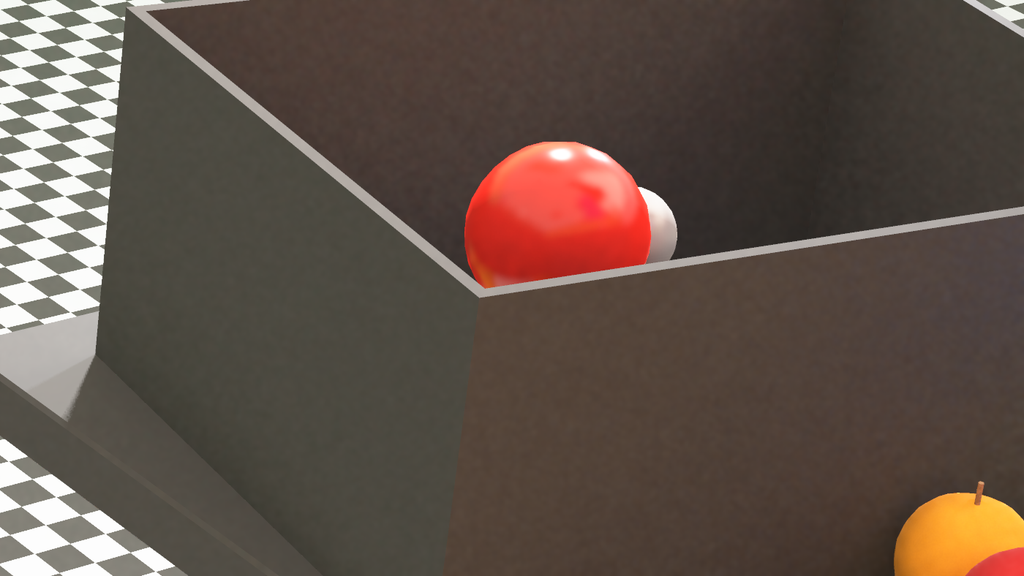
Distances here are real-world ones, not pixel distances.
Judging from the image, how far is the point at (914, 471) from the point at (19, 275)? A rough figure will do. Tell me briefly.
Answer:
~2.1 m
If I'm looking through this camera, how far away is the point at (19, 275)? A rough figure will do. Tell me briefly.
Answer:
Around 3.8 m.
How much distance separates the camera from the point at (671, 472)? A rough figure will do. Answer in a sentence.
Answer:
The point at (671, 472) sits about 1.7 m away.
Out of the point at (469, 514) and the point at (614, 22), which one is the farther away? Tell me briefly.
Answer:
The point at (614, 22), I'd say.
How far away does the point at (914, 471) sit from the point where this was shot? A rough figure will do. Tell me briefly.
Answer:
1.7 m or so.
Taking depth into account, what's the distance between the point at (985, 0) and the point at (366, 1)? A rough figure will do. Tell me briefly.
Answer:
Straight line: 3.0 m.
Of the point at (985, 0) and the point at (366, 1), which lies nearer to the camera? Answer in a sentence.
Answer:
I'd say the point at (366, 1).
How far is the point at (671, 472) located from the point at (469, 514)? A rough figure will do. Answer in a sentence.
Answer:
It comes to 0.1 m.
